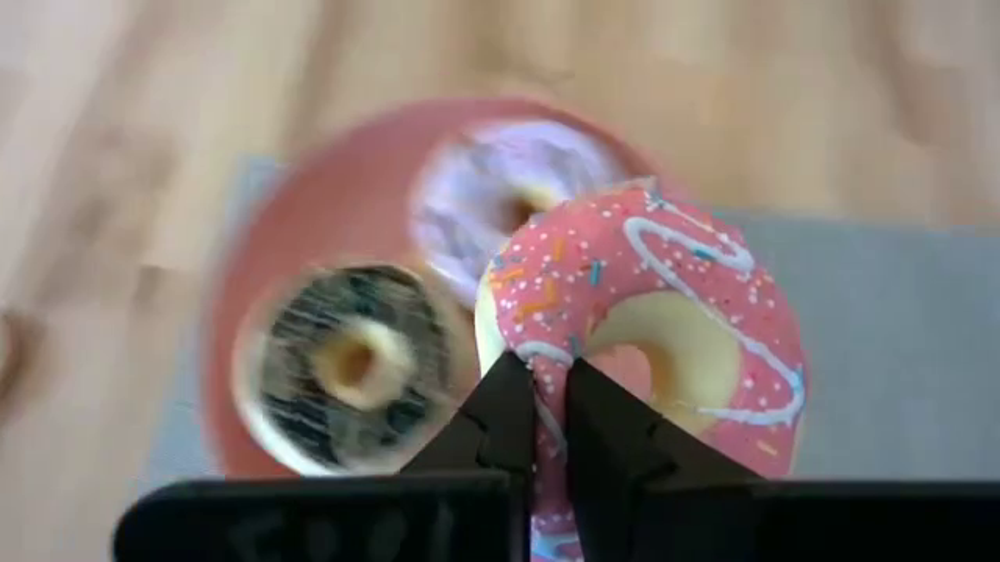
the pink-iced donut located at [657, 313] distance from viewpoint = 4.2 inches
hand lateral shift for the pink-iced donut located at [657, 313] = right: 0.9 inches
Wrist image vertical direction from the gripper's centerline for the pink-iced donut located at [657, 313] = up
